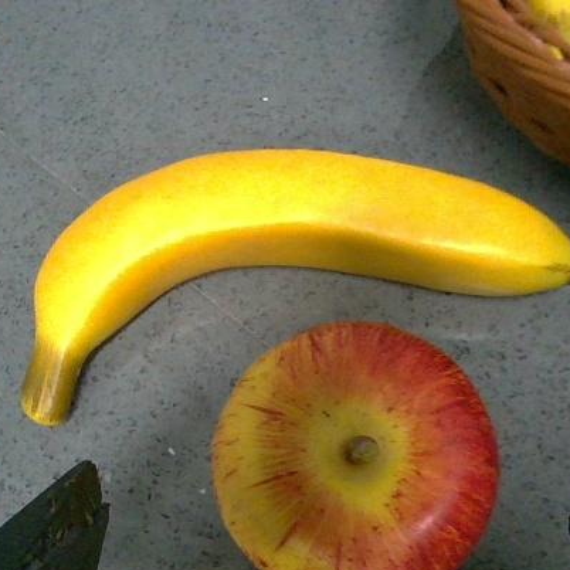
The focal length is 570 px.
Projected onto the approach axis, the distance from the fingertips to the banana at 349,213 comes to 3.9in.
Distance from the claw tips to the apple is estimated at 0.8in.
The gripper, to aim squarely at the banana at 349,213, must move in the image up.
For the fingers to line up with the banana at 349,213, the hand should shift 0.5in to the right.
